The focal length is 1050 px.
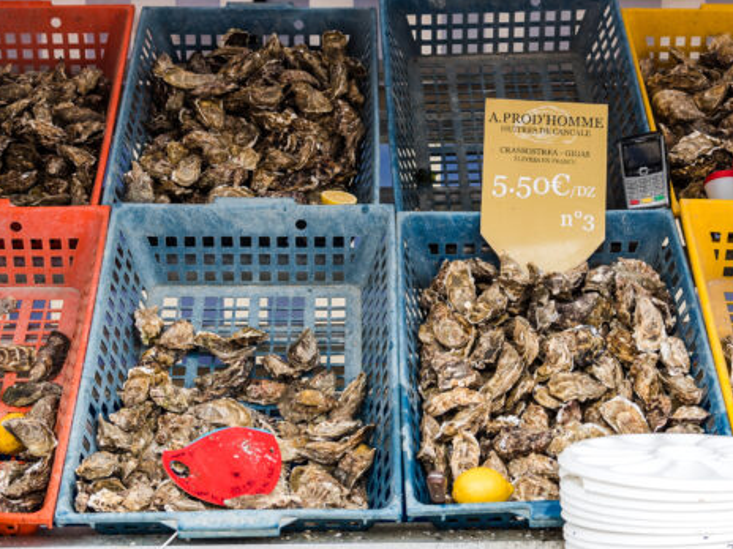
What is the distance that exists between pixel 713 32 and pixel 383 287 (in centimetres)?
143

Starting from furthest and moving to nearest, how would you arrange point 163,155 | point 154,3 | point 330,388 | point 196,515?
point 154,3
point 163,155
point 330,388
point 196,515

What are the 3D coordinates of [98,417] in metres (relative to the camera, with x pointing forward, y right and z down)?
(2.30, -0.57, 0.30)

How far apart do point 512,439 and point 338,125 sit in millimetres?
1156

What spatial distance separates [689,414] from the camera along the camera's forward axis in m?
2.22

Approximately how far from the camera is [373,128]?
297cm

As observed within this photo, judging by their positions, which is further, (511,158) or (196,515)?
(511,158)

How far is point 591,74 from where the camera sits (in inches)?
126

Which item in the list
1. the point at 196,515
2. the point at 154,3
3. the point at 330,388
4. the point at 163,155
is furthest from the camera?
the point at 154,3

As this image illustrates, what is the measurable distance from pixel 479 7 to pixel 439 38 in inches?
6.2

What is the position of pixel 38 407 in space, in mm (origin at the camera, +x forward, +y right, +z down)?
(2340, -713, 288)

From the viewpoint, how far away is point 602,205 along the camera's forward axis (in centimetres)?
258

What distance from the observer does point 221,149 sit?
2896 millimetres

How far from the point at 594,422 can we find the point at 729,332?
48cm

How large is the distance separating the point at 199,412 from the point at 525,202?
36.1 inches

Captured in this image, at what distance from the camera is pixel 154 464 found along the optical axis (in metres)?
2.22

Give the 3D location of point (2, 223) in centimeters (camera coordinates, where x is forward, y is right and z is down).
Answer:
(266, -91, -13)

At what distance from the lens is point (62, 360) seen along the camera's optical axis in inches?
99.0

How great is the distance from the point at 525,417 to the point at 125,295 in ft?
3.30

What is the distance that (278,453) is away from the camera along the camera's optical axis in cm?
218

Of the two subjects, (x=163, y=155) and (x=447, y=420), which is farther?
(x=163, y=155)

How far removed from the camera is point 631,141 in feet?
8.76
